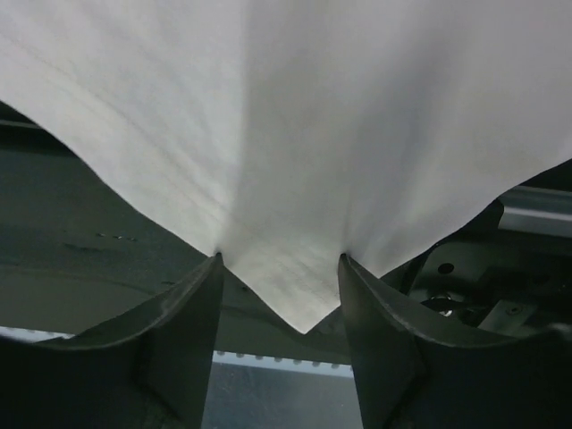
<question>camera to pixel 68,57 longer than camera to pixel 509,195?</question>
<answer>No.</answer>
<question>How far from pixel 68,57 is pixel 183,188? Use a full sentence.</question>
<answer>As the crow flies, pixel 183,188 to pixel 68,57 is 5.6 centimetres.</answer>
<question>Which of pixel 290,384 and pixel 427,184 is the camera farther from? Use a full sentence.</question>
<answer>In terms of distance to the camera, between pixel 290,384 and pixel 427,184 the larger belongs to pixel 290,384.</answer>
